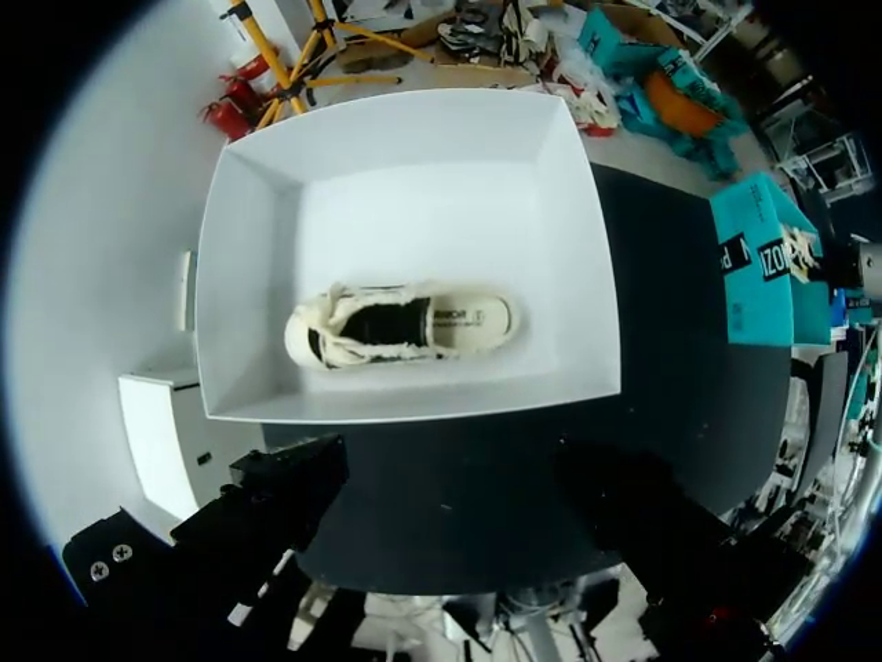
Jaw opening for the shoe?
(1) 0.040 metres
(2) 0.067 metres

2

Give me the depth of the shoe.
(1) 2.185 metres
(2) 0.557 metres
(3) 1.104 metres
(4) 0.282 metres

4

depth from camera for the white shoebox
(1) 0.339 metres
(2) 0.186 metres

1

How long would a straight line from the shoe located at (350, 327) to the white shoebox located at (436, 185) be?
(1) 0.390 metres
(2) 0.212 metres

2

